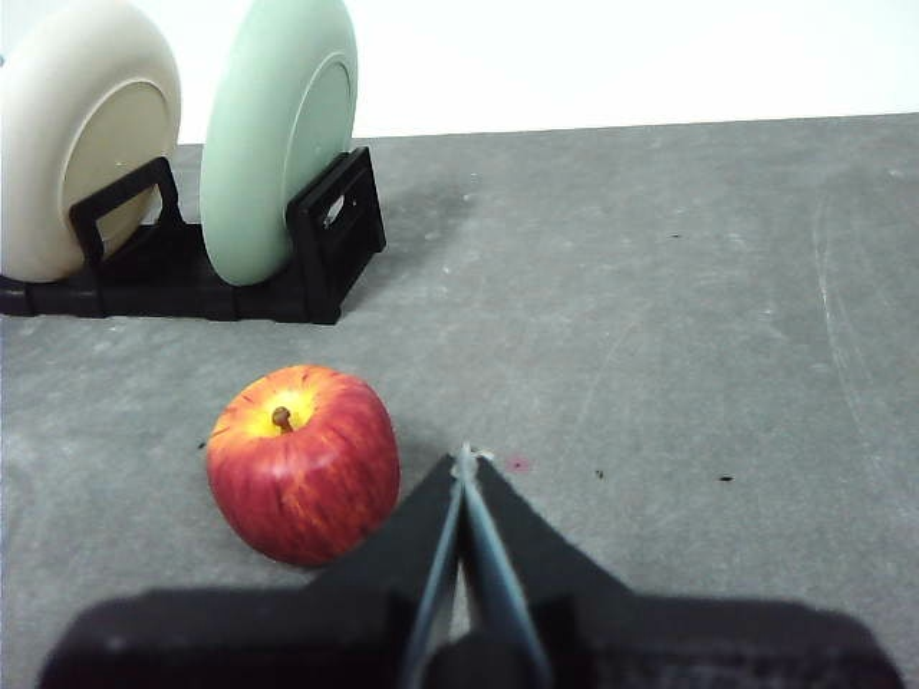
* **fingertip move to the yellow plate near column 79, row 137:** 23.1 cm left, 4.7 cm up, 28.8 cm forward.
* **fingertips to the apple along approach axis:** 7.7 cm.
* **side shift to align with the apple:** 5.7 cm left.
